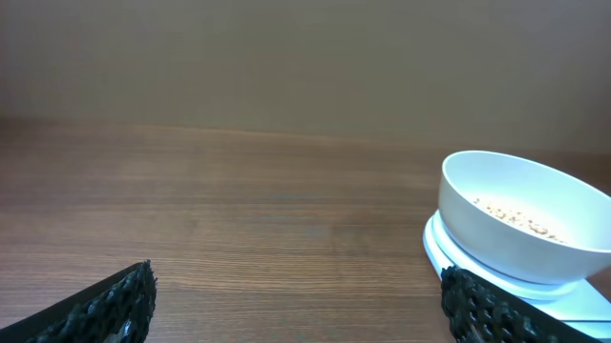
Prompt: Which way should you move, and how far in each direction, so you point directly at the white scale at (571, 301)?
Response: Right by 24.9 cm and down by 16.4 cm.

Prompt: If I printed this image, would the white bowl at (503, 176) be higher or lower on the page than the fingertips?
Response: Higher.

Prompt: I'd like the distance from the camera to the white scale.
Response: 28.8 cm.

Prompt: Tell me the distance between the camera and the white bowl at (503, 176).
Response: 37.4 cm.

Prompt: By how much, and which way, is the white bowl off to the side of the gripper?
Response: Right by 23.9 cm.

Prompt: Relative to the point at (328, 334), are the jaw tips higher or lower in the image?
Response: Higher.

